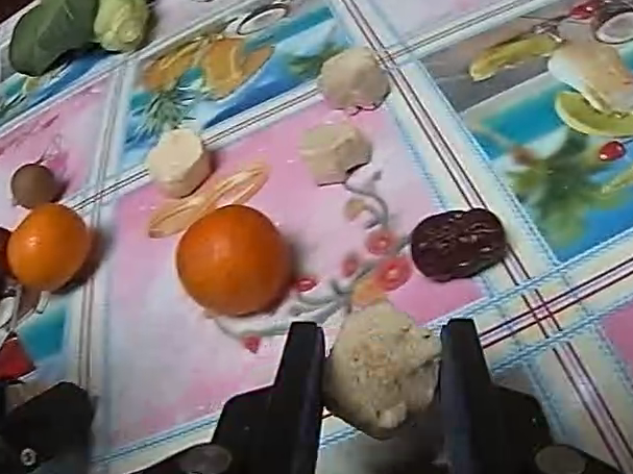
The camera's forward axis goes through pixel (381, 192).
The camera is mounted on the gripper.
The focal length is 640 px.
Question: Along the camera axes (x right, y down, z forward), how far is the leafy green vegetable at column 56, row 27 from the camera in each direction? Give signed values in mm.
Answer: (-214, -103, 386)

